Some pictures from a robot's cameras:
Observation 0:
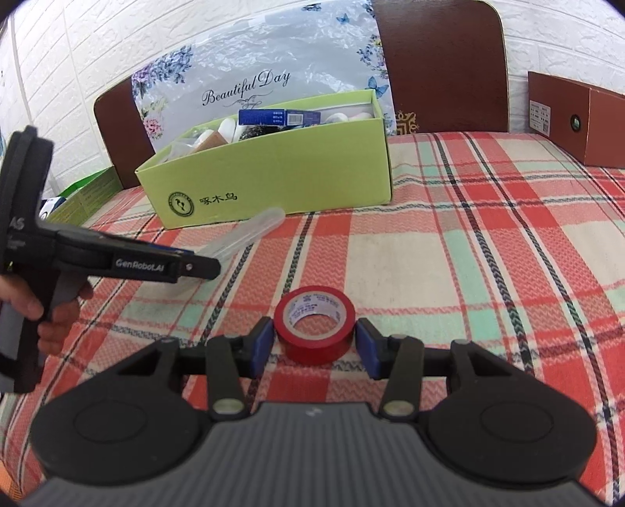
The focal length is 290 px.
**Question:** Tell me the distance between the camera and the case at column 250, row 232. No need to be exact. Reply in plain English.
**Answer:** In this image, the depth of the case at column 250, row 232 is roughly 0.27 m.

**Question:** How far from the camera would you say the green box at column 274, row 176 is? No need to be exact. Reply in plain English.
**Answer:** The distance from the camera to the green box at column 274, row 176 is 0.27 m.

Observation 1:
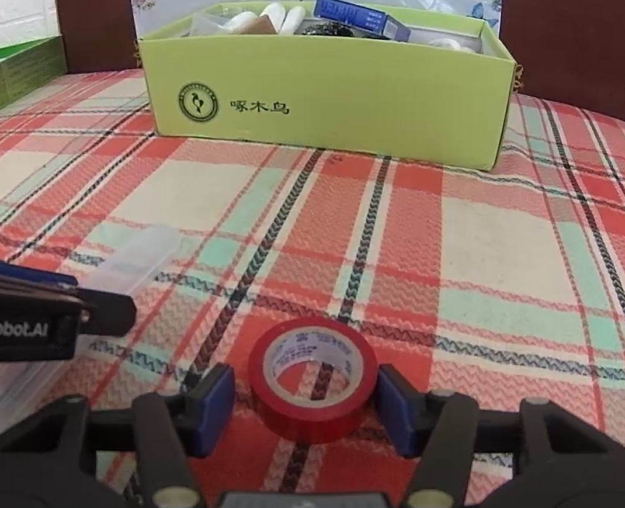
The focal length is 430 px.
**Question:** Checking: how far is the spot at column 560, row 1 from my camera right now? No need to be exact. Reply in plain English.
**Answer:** The camera sees the spot at column 560, row 1 at a depth of 0.38 m.

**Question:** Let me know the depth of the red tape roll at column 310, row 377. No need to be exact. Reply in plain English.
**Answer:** The distance from the camera to the red tape roll at column 310, row 377 is 0.15 m.

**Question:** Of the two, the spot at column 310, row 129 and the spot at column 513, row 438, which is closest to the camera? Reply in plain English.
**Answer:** Of the spot at column 513, row 438 and the spot at column 310, row 129, the one nearer the lens is the spot at column 513, row 438.

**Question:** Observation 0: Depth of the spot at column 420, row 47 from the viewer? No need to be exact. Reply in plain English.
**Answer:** From the lens, the spot at column 420, row 47 is about 0.34 m away.

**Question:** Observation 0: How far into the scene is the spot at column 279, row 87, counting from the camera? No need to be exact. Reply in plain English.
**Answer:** The depth of the spot at column 279, row 87 is 0.42 m.

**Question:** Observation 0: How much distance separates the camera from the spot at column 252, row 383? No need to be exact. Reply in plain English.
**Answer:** The spot at column 252, row 383 sits 0.15 m from the camera.

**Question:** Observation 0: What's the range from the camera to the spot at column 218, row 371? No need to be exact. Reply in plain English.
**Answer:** The camera sees the spot at column 218, row 371 at a depth of 0.07 m.

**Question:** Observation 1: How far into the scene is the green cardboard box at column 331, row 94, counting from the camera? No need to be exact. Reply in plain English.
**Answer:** Seen from the camera, the green cardboard box at column 331, row 94 lies at a depth of 0.29 m.

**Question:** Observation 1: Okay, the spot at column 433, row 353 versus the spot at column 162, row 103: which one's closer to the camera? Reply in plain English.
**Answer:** Between the spot at column 162, row 103 and the spot at column 433, row 353, the nearer to the camera turns out to be the spot at column 433, row 353.

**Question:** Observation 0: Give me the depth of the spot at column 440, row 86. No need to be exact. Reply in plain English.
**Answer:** Relative to the camera, the spot at column 440, row 86 sits at a depth of 0.37 m.

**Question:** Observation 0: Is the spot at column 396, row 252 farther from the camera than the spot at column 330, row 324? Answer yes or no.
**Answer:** Yes.

